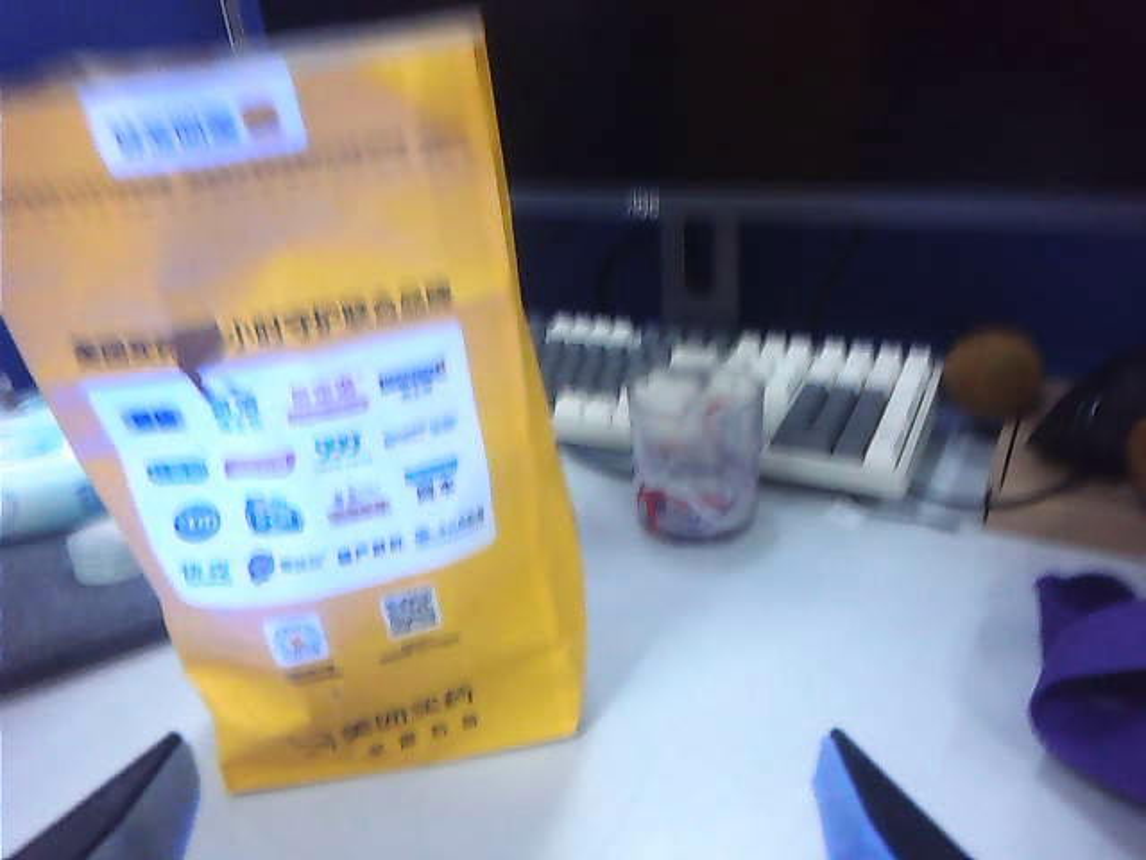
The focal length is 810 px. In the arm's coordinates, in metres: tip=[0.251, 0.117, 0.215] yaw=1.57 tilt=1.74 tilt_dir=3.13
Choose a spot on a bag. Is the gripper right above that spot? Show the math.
Bag: at (303, 412)
Going straight down, the gripper lands: below the image
Gap right in the image ≈ -0.086 m
Gap up in the image ≈ 0.166 m
Image right, in the arm's axes = (cos(yaw), sin(yaw)) = (cos(1.57), sin(1.57)) = (0.001, 1.000)
Image up, in the arm's axes = (-sin(yaw), cos(yaw)) = (-1.000, 0.001)
Move = gap right · image right + gap up · image up = -0.086 · (0.001, 1.000) + 0.166 · (-1.000, 0.001) = (-0.166, -0.086) m
New position = tip + move = (0.251, 0.117) + (-0.166, -0.086) = (0.085, 0.031) m
Length of the move = √((-0.166)² + (-0.086)²) = 0.187 m
Lined up (within 0.02 m)? 0.187 ≥ 0.02, so no
